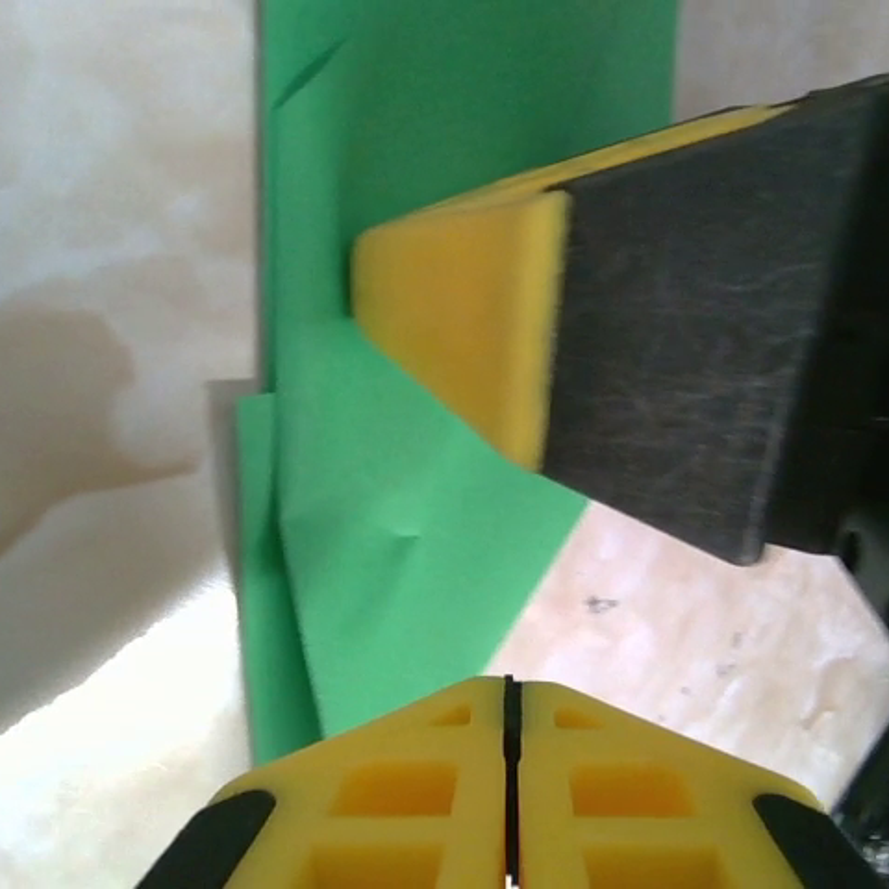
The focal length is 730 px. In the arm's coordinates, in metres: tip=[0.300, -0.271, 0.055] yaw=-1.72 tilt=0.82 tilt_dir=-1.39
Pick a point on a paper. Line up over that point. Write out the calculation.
Paper: pixel (419, 541)
Spot straight below the gripper: (336, 615)
Error right in the image ≈ 0.018 m
Error up in the image ≈ 0.009 m
Image right, in the arm's axes = (cos(yaw), sin(yaw)) = (cos(-1.72), sin(-1.72)) = (-0.149, -0.989)
Image up, in the arm's axes = (-sin(yaw), cos(yaw)) = (0.989, -0.149)
Move = error right · image right + error up · image up = 0.018 · (-0.149, -0.989) + 0.009 · (0.989, -0.149) = (0.006, -0.019) m
Goal = tip + move = (0.300, -0.271) + (0.006, -0.019) = (0.306, -0.290) m
Length of the move = √(0.006² + (-0.019)²) = 0.01992 m
Lined up before the move (within 0.02 m)? 0.01992 < 0.02, so yes
